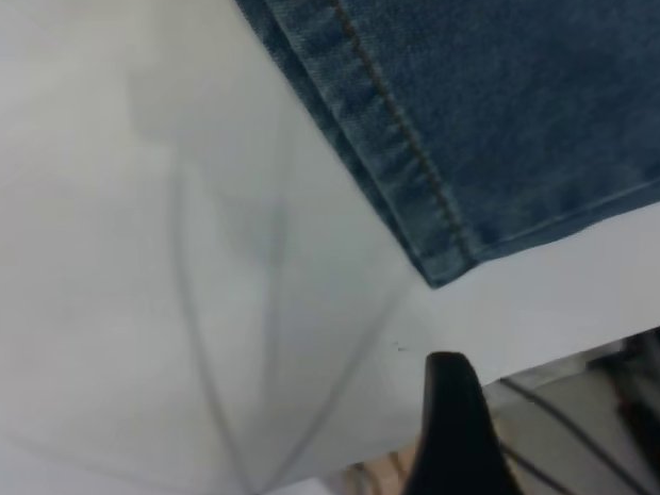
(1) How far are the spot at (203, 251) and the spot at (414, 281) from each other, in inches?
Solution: 3.0 in.
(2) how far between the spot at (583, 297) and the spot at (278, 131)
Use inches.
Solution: 5.3 in.
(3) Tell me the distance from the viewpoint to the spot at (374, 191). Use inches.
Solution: 8.4 in.
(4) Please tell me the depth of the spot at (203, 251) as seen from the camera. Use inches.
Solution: 9.0 in.
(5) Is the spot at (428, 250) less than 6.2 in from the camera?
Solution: Nope.
